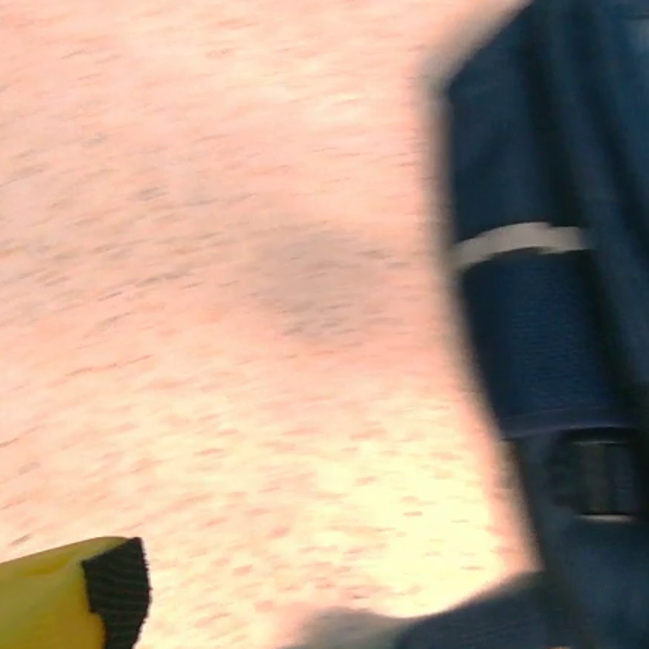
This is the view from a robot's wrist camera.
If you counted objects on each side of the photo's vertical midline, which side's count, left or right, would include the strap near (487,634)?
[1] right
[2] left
[1]
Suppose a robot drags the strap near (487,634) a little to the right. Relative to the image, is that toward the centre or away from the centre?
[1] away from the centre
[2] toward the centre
[1]
